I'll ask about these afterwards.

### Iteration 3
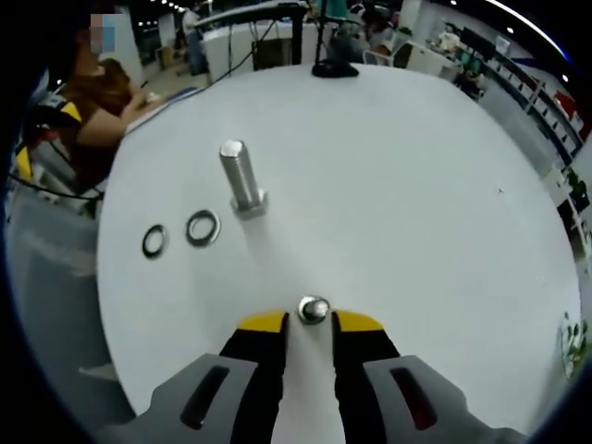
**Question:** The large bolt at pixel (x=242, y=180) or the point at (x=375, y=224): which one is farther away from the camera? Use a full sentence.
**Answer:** Of the large bolt at pixel (x=242, y=180) and the point at (x=375, y=224), the one with the larger depth is the point at (x=375, y=224).

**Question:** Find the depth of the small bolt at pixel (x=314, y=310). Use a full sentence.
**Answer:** Relative to the camera, the small bolt at pixel (x=314, y=310) sits at a depth of 0.128 m.

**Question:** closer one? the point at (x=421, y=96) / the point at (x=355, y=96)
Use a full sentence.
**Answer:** Between the point at (x=421, y=96) and the point at (x=355, y=96), the one closer to the camera is the point at (x=355, y=96).


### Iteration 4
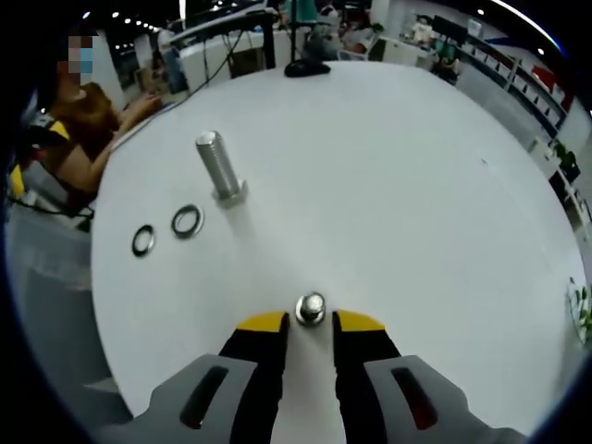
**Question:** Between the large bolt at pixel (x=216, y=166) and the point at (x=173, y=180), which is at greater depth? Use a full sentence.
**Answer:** Between the large bolt at pixel (x=216, y=166) and the point at (x=173, y=180), the greater distance from the camera belongs to the point at (x=173, y=180).

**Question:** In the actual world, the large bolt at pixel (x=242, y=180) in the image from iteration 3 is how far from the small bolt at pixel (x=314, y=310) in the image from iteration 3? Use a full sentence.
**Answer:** The Euclidean distance from the large bolt at pixel (x=242, y=180) in the image from iteration 3 to the small bolt at pixel (x=314, y=310) in the image from iteration 3 measures 0.104 m.

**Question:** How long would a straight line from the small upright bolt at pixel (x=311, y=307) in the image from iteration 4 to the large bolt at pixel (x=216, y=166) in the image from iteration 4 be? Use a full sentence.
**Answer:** A string stretched from the small upright bolt at pixel (x=311, y=307) in the image from iteration 4 to the large bolt at pixel (x=216, y=166) in the image from iteration 4 would measure 0.121 m.

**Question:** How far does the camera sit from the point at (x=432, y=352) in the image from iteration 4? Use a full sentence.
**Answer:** The photo places the point at (x=432, y=352) in the image from iteration 4 at a depth of 0.103 m.

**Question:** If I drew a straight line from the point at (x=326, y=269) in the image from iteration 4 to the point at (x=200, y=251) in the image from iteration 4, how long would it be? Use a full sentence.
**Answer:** The point at (x=200, y=251) in the image from iteration 4 lies at a distance from the point at (x=326, y=269) in the image from iteration 4 of about 0.102 m.

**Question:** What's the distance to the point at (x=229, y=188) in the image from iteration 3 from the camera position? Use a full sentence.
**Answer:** Along the camera's viewing axis, the point at (x=229, y=188) in the image from iteration 3 is 0.181 m out.

